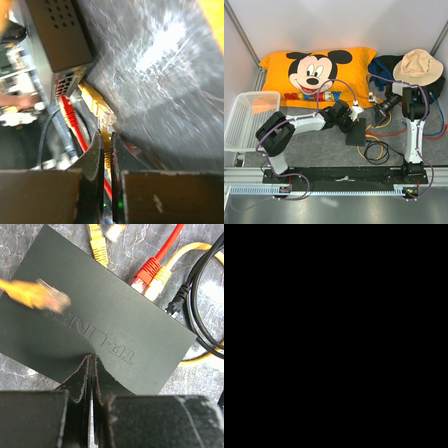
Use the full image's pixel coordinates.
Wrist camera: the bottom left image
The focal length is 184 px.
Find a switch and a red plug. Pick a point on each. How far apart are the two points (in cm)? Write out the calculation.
Switch: at (96, 326), depth ~ 14.9 cm
Red plug: at (146, 270), depth ~ 15.6 cm
Gap in the image plane ~ 6.5 cm
Depth gap = 15.6 - 14.9 = 0.7 cm
Distance = sqrt(gap in the image plane**2 + depth gap**2) = sqrt(6.5**2 + 0.7**2) = 6.5 cm
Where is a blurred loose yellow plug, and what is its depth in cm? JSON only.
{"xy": [38, 296], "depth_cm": 13.4}
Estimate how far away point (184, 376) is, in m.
0.21
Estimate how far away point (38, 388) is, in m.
0.17
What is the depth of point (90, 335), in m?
0.15
